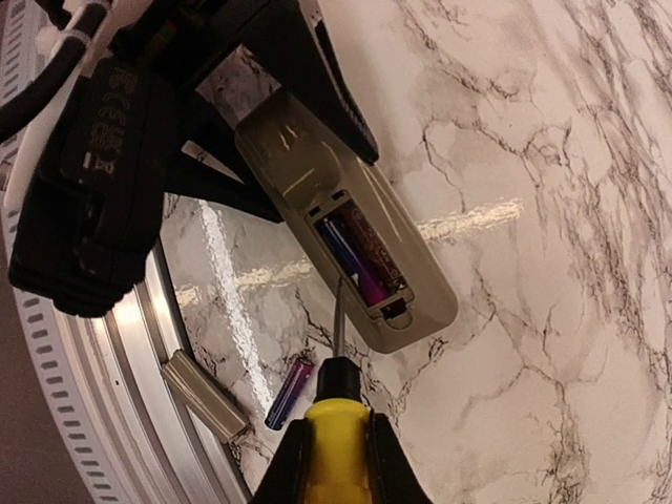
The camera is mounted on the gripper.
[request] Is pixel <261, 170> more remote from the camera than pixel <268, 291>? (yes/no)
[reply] No
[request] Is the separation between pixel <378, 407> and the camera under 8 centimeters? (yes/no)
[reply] No
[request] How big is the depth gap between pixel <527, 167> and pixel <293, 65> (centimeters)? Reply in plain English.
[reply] Approximately 7.8 centimeters.
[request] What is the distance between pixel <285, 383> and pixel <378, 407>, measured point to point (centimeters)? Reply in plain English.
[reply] Looks like 5.3 centimeters.
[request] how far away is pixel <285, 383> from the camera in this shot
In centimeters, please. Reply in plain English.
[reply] About 18.0 centimeters.
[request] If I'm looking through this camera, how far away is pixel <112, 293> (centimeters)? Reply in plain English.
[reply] Its depth is about 5.8 centimeters.
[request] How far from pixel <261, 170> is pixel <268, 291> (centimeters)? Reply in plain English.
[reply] It comes to 6.3 centimeters.
